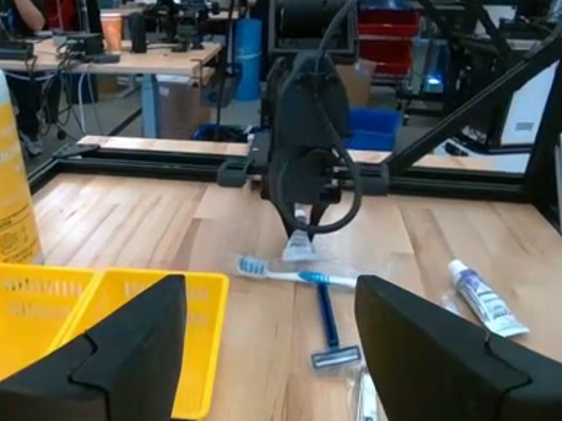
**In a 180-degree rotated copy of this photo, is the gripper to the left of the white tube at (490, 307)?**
No.

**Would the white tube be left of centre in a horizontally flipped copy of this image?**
Yes.

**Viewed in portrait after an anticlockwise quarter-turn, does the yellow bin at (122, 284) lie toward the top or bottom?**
Bottom.

